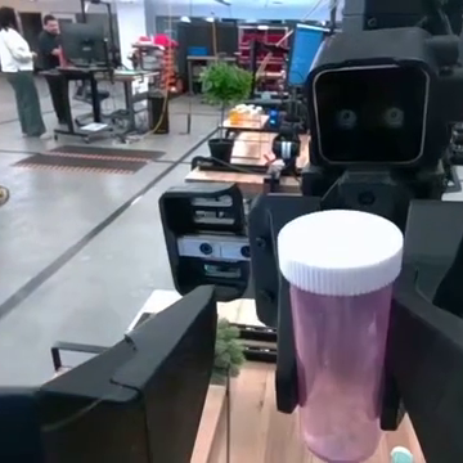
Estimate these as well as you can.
Query: To push the white cap at (x=336, y=269) off the nearer of the photo's left and right edges, which side of it do I poke, left or right?
Result: left
Query: If I add a logo on one half, which half keeps it off the pink bottle at (x=333, y=319), left or right?
Result: left
